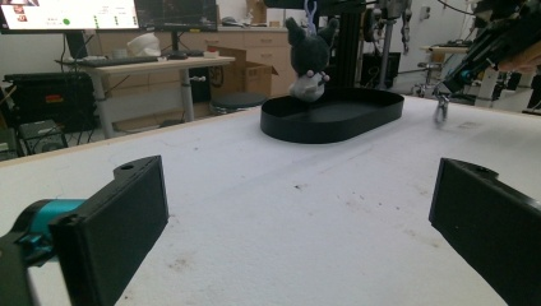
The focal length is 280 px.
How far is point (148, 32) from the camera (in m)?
1.69
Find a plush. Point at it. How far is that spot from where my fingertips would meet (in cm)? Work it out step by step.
Where the fingertips would meet: at (296, 168), depth ≈ 11.2 cm
Plush: at (310, 43), depth ≈ 43.5 cm
Forward = object depth − fingertip depth = 43.5 − 11.2 = 32.3 cm
Right of the fingertips ≈ 5.4 cm
Down from the fingertips ≈ -17.7 cm
Distance = √(forward² + right² + down²) = √(32.3² + 5.4² + (-17.7)²) = 37.2 cm
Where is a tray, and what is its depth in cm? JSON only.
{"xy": [290, 126], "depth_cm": 36.5}
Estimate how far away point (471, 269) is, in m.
0.17
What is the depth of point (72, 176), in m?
0.28
